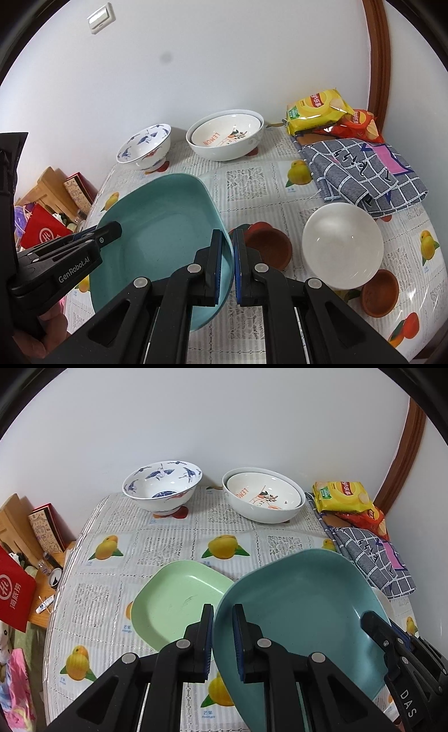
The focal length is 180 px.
[INFO] the table at (167, 543) depth value: 338 mm
[INFO] the light green plate at (175, 598) camera range: 255 mm
[INFO] farther object (the teal plate at (299, 603) | the blue-and-white bowl at (163, 489)): the blue-and-white bowl
[INFO] the point at (248, 607) depth value: 129 mm
[INFO] true distance the point at (90, 487) to the point at (193, 541): 420 mm
[INFO] the point at (193, 541) observed depth: 342 mm
[INFO] lens-to-point at (90, 487) distance: 424 mm
